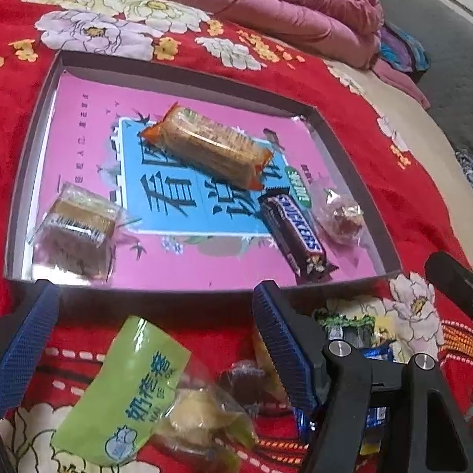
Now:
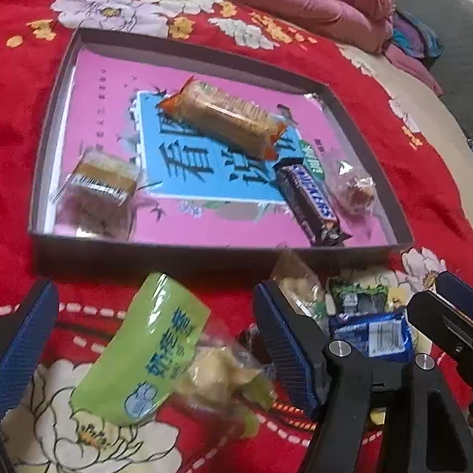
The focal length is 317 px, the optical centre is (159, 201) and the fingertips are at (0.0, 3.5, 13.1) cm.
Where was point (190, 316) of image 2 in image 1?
[170, 359]
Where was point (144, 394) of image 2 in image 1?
[124, 438]
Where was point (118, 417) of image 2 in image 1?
[99, 458]
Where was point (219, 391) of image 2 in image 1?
[199, 434]
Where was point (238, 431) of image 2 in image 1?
[219, 469]
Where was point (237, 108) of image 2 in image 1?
[221, 137]
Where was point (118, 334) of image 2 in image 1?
[98, 377]
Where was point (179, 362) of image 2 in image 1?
[159, 405]
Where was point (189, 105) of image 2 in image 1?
[173, 134]
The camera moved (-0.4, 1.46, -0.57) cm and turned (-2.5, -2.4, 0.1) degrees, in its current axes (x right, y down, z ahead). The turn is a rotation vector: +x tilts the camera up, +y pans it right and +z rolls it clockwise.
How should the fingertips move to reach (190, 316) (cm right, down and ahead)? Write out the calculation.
Same point in image 1: (170, 359)
Lens distortion: too large to triangulate
Depth by eye ≈ 15.4 cm
Right of the camera ≈ 1.6 cm
Down from the camera ≈ 5.9 cm
From the fingertips = (right, down, depth) − fingertips = (1.6, 5.9, 15.4) − (0.0, 3.5, 13.1) = (1.6, 2.4, 2.3) cm
If I closed now, would that point be between the fingertips? no
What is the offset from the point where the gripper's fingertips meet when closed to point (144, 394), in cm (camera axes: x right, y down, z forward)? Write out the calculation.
Same point in image 1: (124, 438)
Lens distortion: too large to triangulate
Depth by eye ≈ 12.5 cm
Right of the camera ≈ -0.7 cm
Down from the camera ≈ 8.8 cm
From the fingertips = (right, down, depth) − fingertips = (-0.7, 8.8, 12.5) − (0.0, 3.5, 13.1) = (-0.7, 5.3, -0.6) cm
If I closed now, would that point be between the fingertips? no
